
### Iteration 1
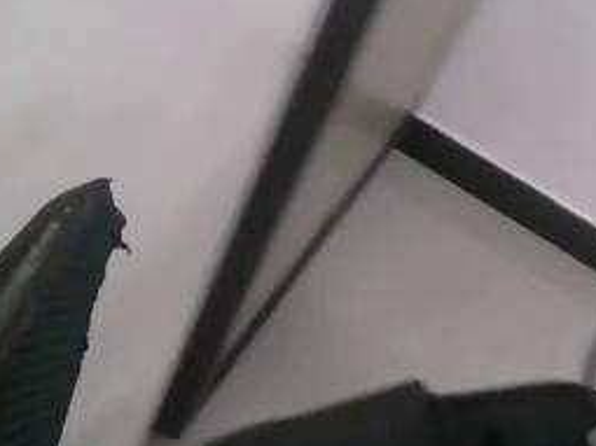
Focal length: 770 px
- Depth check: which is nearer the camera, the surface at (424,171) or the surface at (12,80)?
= surface at (12,80)
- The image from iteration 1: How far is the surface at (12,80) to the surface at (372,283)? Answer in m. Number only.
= 1.17

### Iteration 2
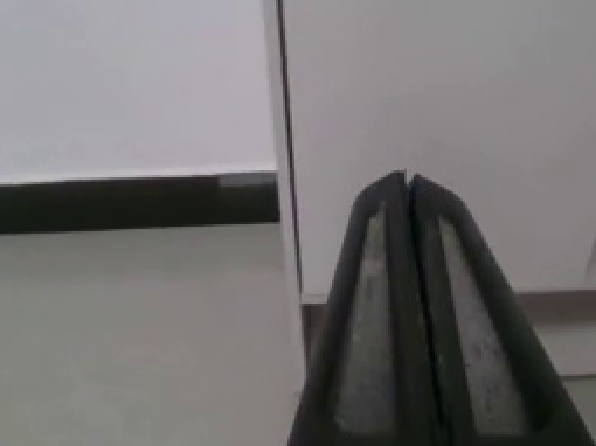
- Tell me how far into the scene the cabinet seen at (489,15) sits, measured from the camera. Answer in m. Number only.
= 0.53
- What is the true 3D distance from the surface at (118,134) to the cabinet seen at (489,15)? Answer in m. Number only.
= 0.52
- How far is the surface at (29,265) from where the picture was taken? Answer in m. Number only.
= 0.96

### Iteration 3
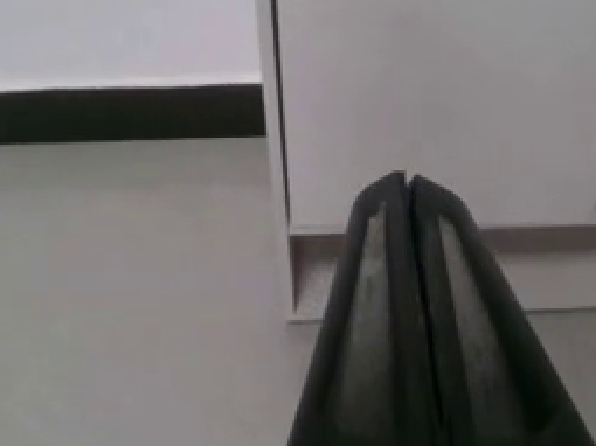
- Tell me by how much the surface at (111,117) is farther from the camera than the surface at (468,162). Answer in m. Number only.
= 0.30
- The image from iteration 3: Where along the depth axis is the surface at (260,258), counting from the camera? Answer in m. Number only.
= 0.83

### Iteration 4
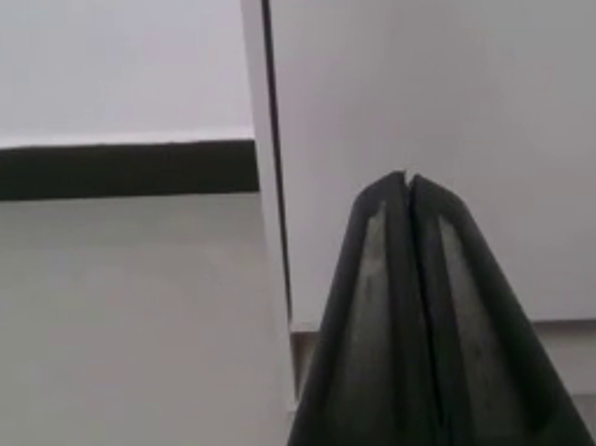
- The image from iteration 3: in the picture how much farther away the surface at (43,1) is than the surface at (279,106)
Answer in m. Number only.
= 0.25
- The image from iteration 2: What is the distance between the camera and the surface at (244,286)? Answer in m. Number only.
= 0.92

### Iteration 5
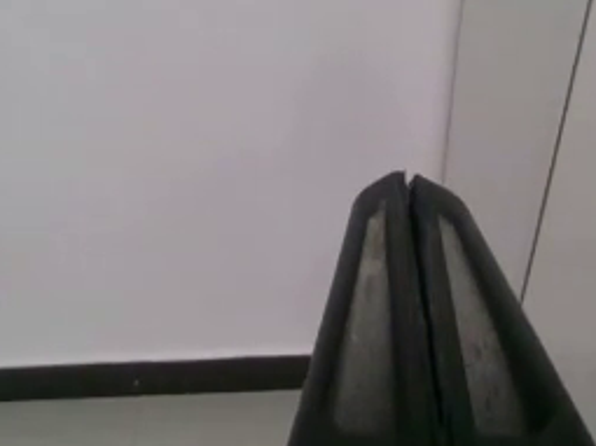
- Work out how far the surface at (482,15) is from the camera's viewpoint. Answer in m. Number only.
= 0.69
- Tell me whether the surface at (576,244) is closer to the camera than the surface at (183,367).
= Yes.
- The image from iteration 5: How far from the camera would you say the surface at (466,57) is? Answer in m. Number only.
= 0.76
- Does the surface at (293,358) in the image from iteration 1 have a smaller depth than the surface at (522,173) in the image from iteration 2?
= No.
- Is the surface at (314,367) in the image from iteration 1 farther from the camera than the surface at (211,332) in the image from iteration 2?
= Yes.
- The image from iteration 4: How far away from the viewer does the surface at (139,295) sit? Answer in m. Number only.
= 0.79
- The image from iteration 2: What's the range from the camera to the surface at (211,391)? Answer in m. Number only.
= 0.83
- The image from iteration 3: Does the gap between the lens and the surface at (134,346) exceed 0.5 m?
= Yes.
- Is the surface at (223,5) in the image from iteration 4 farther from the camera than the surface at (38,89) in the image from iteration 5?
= No.
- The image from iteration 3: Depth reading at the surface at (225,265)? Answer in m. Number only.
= 0.83
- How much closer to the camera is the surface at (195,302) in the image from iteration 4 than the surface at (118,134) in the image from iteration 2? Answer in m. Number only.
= 0.13
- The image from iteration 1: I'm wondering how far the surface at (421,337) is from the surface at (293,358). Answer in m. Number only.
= 0.25
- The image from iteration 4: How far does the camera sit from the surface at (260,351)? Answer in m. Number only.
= 0.75
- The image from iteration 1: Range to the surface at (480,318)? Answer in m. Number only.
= 1.37
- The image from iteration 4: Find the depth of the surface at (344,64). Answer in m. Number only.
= 0.40
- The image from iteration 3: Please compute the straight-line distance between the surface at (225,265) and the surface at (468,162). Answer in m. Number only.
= 0.32
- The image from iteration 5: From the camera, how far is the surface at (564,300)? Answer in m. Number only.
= 0.63
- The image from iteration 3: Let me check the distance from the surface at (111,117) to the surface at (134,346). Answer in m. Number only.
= 0.29
